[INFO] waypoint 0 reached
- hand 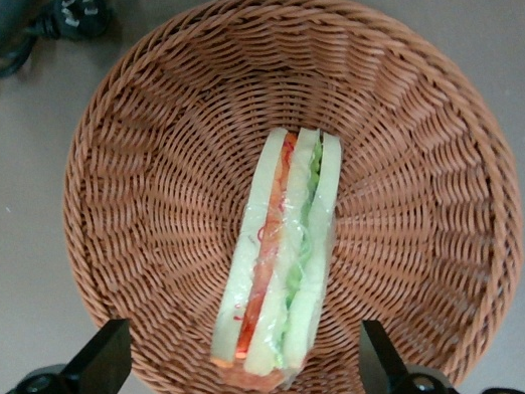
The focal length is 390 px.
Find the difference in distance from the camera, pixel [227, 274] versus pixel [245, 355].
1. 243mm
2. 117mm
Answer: 2
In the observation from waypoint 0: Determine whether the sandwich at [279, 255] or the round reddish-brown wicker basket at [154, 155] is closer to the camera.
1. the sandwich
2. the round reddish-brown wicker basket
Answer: 1
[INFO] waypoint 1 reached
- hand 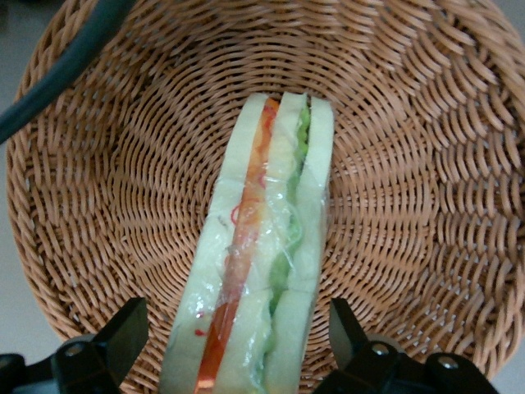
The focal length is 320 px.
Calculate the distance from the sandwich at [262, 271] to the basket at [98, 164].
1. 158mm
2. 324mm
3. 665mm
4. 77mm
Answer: 1
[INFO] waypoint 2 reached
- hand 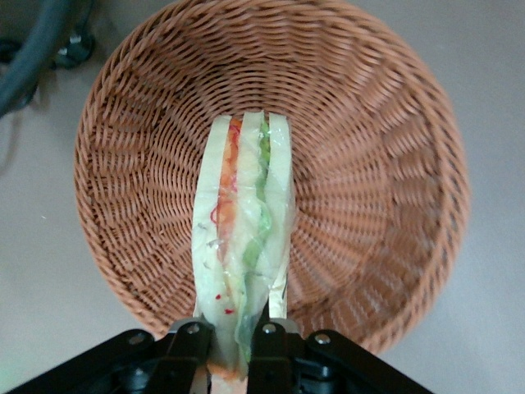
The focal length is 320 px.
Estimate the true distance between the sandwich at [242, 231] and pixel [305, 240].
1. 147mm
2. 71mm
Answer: 1
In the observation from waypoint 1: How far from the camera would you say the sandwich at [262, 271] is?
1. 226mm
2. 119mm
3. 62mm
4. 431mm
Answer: 2
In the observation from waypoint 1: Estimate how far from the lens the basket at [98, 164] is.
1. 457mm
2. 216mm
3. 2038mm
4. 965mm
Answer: 2
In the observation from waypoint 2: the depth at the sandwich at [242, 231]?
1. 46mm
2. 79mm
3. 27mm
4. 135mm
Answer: 4
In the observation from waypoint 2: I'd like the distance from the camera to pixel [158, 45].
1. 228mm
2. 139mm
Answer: 1
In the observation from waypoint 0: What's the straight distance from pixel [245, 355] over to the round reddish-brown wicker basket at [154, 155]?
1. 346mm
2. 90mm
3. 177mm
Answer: 3
